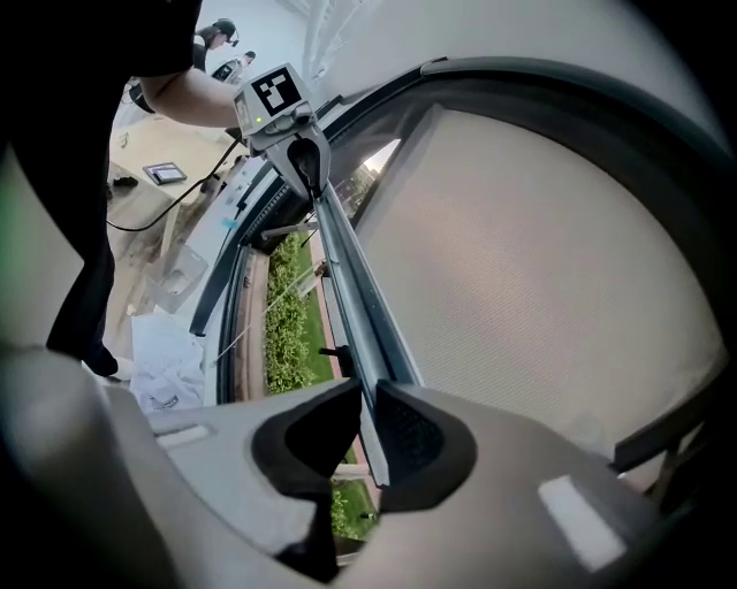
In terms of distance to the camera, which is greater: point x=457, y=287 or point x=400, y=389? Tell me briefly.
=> Point x=457, y=287.
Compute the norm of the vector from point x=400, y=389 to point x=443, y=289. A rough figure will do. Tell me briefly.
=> About 28 centimeters, straight-line.
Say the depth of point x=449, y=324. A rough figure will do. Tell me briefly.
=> It's 31 centimeters away.
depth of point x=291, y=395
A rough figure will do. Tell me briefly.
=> It's roughly 7 centimeters from the lens.
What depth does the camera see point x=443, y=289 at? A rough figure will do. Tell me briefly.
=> Roughly 33 centimeters.
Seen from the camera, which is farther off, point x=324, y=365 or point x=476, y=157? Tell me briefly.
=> point x=324, y=365
